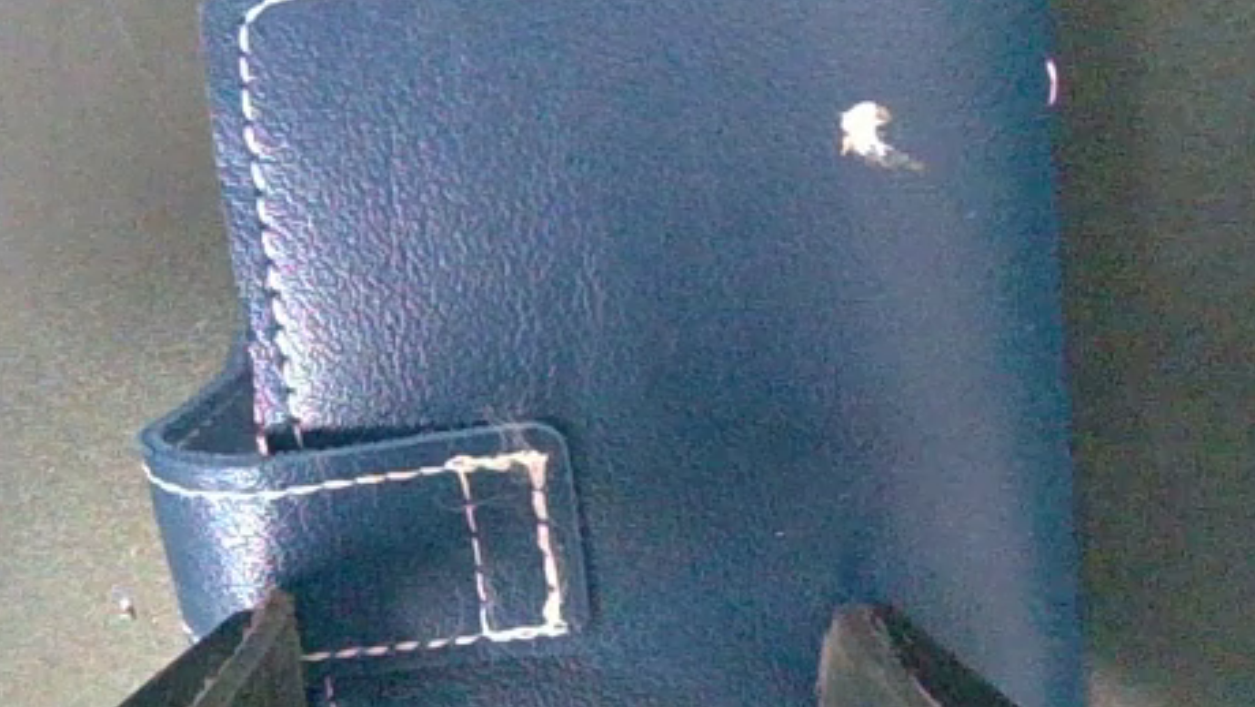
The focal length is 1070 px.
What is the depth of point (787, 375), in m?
0.093
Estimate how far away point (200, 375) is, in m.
0.149
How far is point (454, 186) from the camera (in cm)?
9.2
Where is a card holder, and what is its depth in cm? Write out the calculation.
Location: (658, 233)
Edges: (143, 450), (1067, 412)
Span in pixels = sqrt((1067 - 143)**2 + (450 - 412)**2) = 925 px
Actual span ~ 8.5 cm
Distance = focal length * actual span / span in pixels = 1070 * 8.5 / 925 = 9.8 cm
